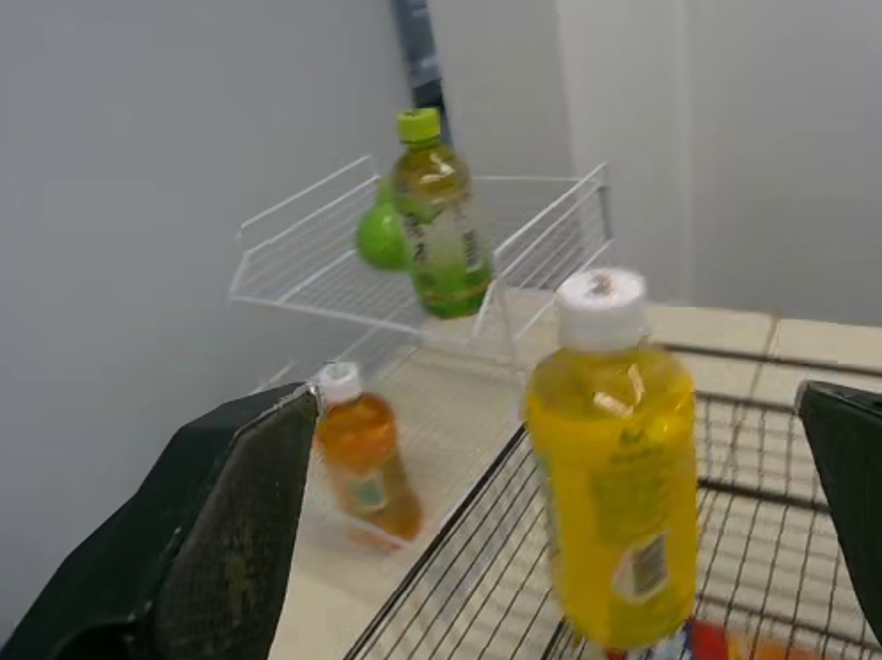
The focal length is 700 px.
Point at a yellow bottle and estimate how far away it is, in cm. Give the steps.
Location: (609, 405)
Opposite edges: (538, 462), (694, 456)
Apparent size = sqrt((694 - 538)^2 + (462 - 456)^2) = 156 px
True size ≈ 5.5 cm
Distance from the camera = focal length * true size / apparent size = 700 * 5.5 / 156 = 24.7 cm
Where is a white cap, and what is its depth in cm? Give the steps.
Location: (600, 300)
Opposite edges: (560, 311), (645, 308)
Apparent size = sqrt((645 - 560)^2 + (311 - 308)^2) = 85 px
True size ≈ 2.9 cm
Distance from the camera = focal length * true size / apparent size = 700 * 2.9 / 85 = 23.9 cm
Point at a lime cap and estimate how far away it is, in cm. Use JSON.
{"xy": [419, 123], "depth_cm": 48.1}
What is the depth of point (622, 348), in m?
0.23
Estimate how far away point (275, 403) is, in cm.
8.7
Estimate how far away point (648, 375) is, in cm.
23.9
